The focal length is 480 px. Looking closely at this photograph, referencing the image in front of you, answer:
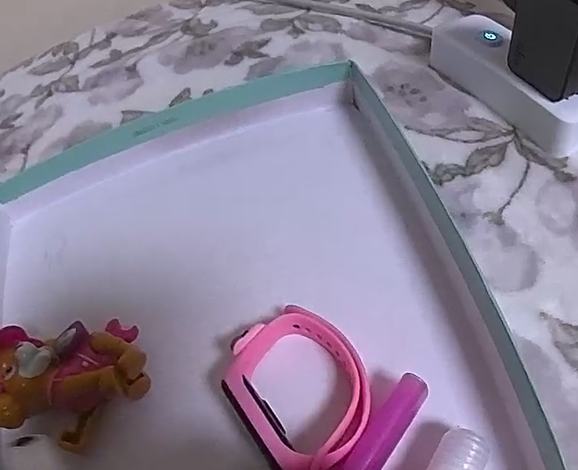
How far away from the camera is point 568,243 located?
208mm

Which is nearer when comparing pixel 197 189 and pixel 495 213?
pixel 495 213

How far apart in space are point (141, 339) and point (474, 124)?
0.21m

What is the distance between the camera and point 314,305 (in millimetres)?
204

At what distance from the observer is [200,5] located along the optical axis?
417 millimetres

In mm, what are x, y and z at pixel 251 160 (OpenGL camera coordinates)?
(-21, 41, -265)

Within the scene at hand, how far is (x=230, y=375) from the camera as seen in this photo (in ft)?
0.55

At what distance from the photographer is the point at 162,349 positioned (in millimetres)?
203

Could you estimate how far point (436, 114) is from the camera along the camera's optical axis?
27.3 cm

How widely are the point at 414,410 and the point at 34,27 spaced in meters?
0.51

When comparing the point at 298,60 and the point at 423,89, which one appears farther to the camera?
the point at 298,60

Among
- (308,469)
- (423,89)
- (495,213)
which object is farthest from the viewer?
(423,89)

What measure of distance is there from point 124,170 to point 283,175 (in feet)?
0.32

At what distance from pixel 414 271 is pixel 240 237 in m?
0.08

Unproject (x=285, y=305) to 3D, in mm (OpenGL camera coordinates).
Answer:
(-2, -30, -206)

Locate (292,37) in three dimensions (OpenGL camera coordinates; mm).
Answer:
(0, 152, -345)

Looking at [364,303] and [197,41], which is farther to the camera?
[197,41]

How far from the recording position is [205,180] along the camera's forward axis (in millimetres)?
262

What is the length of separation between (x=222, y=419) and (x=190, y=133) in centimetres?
16.7

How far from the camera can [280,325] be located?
7.29 inches

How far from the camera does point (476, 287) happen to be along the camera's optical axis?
0.17m

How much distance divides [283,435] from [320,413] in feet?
0.08

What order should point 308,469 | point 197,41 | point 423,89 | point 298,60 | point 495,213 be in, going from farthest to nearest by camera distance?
point 197,41, point 298,60, point 423,89, point 495,213, point 308,469
